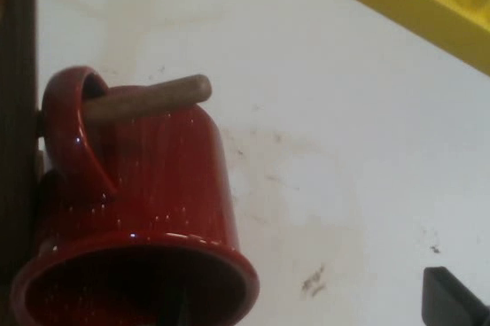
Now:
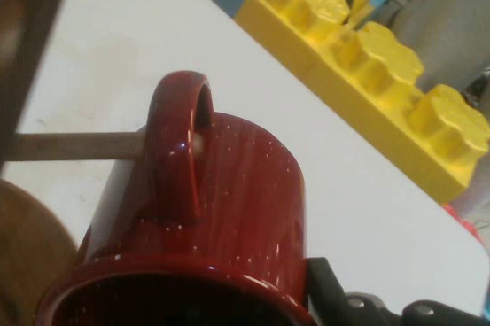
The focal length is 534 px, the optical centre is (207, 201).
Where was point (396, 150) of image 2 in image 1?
[447, 31]
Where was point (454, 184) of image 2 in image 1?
out of view
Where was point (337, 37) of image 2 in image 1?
out of view
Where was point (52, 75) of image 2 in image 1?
[70, 37]
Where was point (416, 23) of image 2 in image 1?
out of view
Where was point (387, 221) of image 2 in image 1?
[441, 111]
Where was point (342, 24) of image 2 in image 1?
out of view
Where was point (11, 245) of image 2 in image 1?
hidden
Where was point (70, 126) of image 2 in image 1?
hidden
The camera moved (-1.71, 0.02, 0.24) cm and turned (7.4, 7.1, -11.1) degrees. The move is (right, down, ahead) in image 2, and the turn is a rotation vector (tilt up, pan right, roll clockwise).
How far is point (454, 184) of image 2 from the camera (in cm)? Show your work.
Match in image 1: out of view, so can't triangulate
Depth: about 81.5 cm
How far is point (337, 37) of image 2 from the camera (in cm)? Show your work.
Match in image 1: out of view, so can't triangulate
Depth: about 89.3 cm
